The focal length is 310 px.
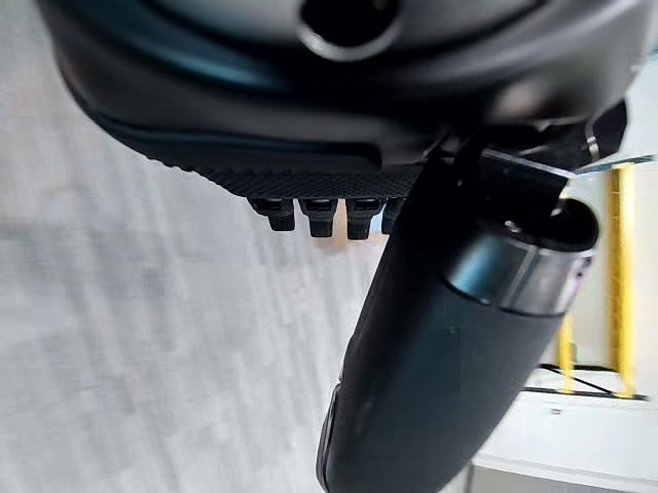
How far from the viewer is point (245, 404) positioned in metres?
0.83

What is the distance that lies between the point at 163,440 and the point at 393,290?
0.80m

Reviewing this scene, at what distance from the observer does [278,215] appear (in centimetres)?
15.3

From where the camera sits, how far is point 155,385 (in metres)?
0.64

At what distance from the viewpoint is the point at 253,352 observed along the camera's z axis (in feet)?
2.85

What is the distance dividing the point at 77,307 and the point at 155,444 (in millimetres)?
315

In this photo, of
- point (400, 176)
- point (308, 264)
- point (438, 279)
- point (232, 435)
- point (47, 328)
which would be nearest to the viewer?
point (438, 279)

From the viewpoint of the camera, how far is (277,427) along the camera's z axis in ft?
3.01

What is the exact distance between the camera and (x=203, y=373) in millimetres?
735

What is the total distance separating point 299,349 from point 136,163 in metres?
0.69

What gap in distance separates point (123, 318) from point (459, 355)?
2.330 feet

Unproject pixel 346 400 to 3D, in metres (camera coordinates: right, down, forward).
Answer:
(0.001, 0.029, 0.065)

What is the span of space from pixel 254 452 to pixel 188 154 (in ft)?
3.20

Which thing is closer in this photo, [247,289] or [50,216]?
[50,216]

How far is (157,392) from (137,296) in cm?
20.4

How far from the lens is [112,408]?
1.870 ft

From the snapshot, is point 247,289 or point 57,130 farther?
point 247,289

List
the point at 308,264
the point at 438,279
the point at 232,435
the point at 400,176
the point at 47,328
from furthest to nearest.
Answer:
the point at 308,264 > the point at 232,435 > the point at 47,328 > the point at 400,176 > the point at 438,279

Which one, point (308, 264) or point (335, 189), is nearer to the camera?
point (335, 189)

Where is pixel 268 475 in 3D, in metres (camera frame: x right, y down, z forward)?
(-0.211, 0.608, 0.879)

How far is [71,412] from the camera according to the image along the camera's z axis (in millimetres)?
519

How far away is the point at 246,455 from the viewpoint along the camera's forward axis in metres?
0.82

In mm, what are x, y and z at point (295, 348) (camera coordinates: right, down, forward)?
(-157, 292, 1014)
